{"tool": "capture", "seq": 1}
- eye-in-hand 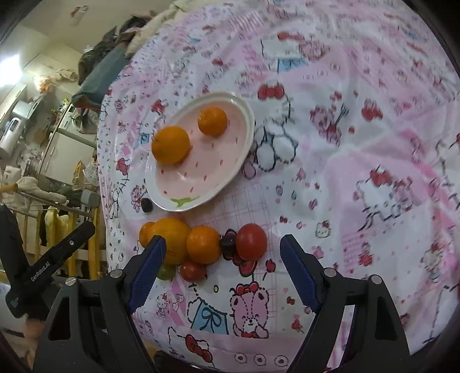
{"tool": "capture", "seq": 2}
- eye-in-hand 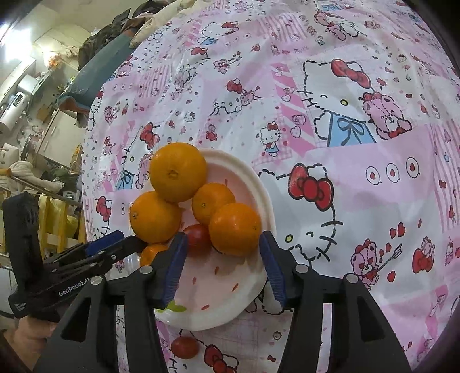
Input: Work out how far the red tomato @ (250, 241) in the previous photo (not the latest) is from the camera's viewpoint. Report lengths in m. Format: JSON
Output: {"answer_m": 0.162}
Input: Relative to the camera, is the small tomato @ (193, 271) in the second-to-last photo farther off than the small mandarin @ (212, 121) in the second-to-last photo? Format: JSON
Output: {"answer": false}
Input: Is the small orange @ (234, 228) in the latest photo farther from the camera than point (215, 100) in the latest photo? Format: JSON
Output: {"answer": false}
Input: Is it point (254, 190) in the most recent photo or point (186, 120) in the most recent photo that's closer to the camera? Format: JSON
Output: {"answer": "point (254, 190) in the most recent photo"}
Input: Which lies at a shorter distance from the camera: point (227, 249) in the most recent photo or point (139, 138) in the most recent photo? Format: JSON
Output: {"answer": "point (227, 249) in the most recent photo"}
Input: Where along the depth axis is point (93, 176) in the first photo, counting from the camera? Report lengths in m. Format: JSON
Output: {"answer_m": 1.618}
